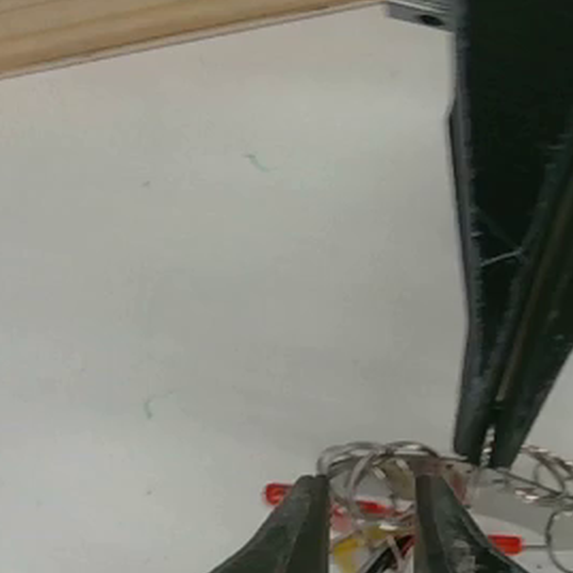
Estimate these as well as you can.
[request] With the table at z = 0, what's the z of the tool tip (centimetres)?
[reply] I'd estimate 17.3 centimetres.
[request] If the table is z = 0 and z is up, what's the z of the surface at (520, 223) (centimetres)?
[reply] It's 20.1 centimetres up.
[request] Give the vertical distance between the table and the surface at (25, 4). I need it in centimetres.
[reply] Its height is 4.2 centimetres.
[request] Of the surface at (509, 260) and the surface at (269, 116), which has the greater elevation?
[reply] The surface at (509, 260) is higher.
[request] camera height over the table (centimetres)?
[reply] It's 31.4 centimetres up.
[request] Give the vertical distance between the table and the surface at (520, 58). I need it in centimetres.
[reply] It's 23.4 centimetres up.
